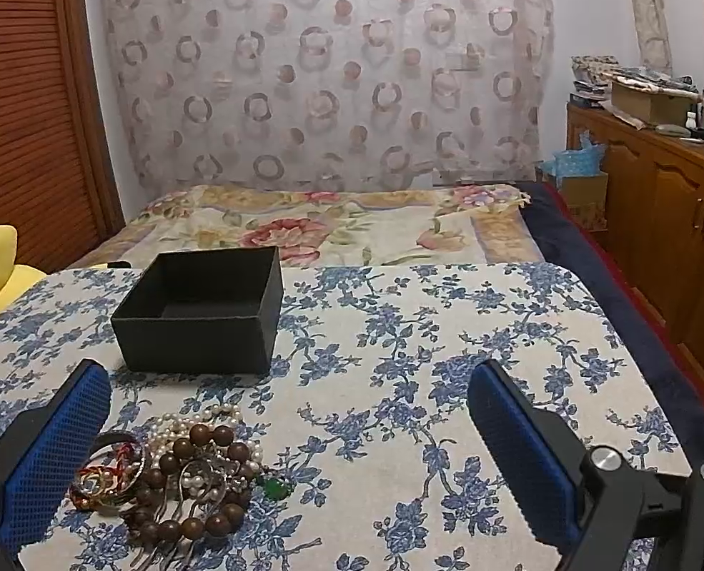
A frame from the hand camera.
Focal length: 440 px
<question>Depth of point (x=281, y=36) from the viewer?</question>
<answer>Approximately 1.874 m.</answer>
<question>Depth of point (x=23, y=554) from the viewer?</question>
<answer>Approximately 0.179 m.</answer>
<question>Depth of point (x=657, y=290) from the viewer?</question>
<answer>Approximately 1.375 m.</answer>
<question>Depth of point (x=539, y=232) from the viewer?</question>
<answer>Approximately 1.196 m.</answer>
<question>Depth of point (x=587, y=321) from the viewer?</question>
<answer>Approximately 0.380 m.</answer>
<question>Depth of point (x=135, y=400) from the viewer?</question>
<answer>Approximately 0.317 m.</answer>
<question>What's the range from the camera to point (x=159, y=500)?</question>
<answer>Approximately 0.230 m.</answer>
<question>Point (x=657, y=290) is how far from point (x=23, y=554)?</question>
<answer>Approximately 1.818 m.</answer>
